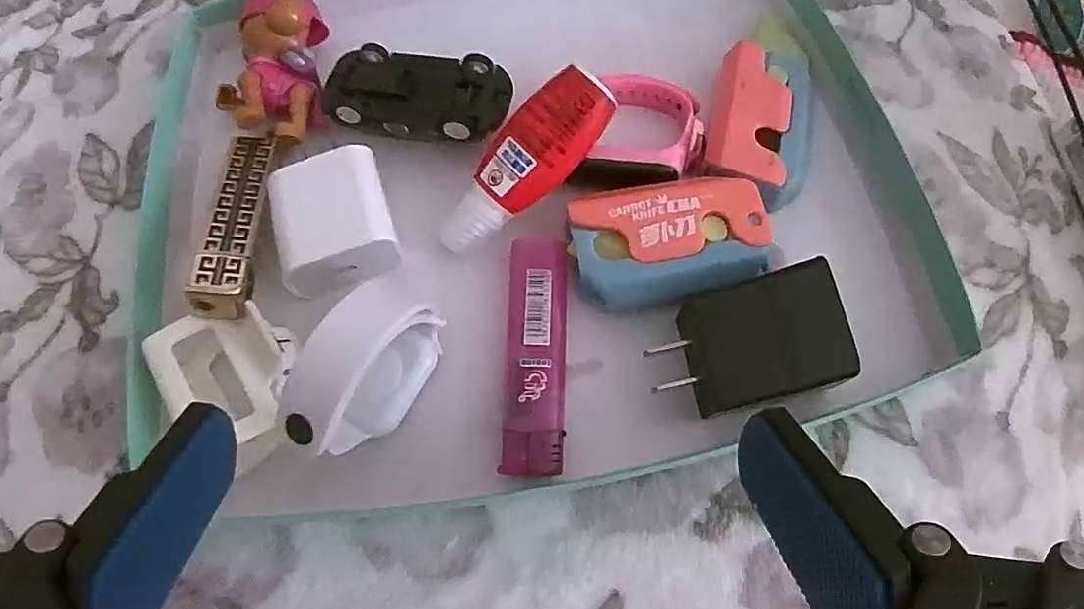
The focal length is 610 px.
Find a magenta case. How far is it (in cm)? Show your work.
Location: (539, 267)
Edge pixels: (529, 476), (542, 240)
Apparent size = √((542 - 529)² + (476 - 240)²) = 236 px
Real size ≈ 7.8 cm
Depth = focal length · real size / apparent size = 610 · 7.8 / 236 = 20.2 cm
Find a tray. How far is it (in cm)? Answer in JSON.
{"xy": [659, 0], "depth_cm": 26.8}
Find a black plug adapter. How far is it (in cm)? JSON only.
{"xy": [764, 338], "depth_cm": 16.8}
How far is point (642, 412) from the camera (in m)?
0.187
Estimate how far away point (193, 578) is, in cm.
17.1
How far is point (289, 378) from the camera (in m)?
0.160
